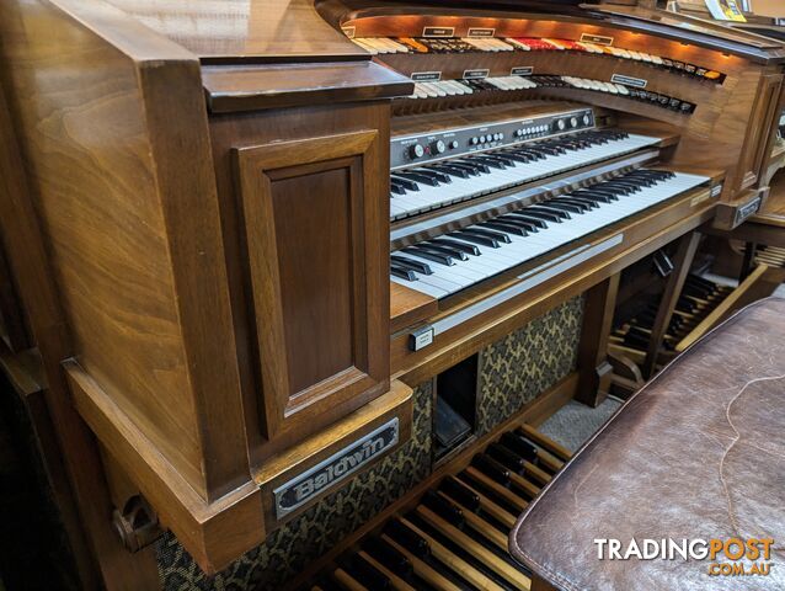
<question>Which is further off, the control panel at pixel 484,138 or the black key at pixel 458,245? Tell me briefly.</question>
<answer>It's the control panel.</answer>
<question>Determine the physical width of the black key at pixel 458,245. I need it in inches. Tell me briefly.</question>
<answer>0.4 in or so.</answer>
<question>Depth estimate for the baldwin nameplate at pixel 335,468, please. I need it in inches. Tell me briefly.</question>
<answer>The camera is 35.0 in from the baldwin nameplate at pixel 335,468.</answer>
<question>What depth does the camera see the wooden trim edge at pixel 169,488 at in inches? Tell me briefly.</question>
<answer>I'd say 31.7 in.</answer>
